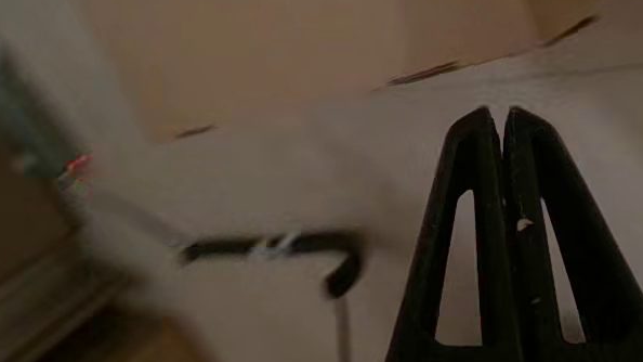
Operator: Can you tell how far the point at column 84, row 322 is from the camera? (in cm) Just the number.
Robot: 133.1
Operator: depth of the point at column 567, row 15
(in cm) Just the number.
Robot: 26.0
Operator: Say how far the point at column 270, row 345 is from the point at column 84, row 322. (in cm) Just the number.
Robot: 50.3
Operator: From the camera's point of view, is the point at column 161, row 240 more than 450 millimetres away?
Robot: yes
